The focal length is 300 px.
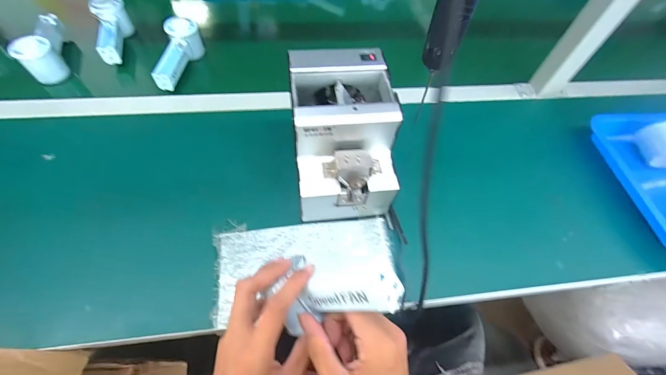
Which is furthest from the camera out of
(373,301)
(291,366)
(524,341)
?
(524,341)

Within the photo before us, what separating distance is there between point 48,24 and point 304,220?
590 mm

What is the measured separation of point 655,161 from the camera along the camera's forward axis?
48.6cm

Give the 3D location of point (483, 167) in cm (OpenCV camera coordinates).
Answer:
(32.7, -4.4, 64.5)

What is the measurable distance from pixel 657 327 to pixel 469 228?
0.456 m

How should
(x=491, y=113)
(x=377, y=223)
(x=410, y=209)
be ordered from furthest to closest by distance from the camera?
(x=410, y=209)
(x=491, y=113)
(x=377, y=223)

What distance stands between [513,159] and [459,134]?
0.390 ft

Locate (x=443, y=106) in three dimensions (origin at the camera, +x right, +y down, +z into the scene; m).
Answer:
(0.244, -0.181, 0.662)

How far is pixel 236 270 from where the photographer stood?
378 mm

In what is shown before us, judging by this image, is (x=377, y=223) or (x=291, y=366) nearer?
(x=291, y=366)

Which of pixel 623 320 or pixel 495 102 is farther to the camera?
pixel 623 320

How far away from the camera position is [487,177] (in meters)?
0.641

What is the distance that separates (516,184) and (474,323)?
302 mm

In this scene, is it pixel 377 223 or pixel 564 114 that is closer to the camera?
pixel 377 223

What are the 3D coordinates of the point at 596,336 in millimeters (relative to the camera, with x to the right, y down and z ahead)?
(667, 378, 756)

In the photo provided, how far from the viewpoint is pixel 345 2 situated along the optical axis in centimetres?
78.3

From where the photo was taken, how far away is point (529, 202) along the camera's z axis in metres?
0.591

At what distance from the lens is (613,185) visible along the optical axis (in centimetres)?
48.6

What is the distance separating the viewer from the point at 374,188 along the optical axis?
364 mm

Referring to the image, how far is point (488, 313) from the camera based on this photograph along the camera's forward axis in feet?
3.610

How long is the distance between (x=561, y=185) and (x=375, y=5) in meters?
0.671

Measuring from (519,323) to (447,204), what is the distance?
0.702 meters

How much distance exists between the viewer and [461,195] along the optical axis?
26.48 inches
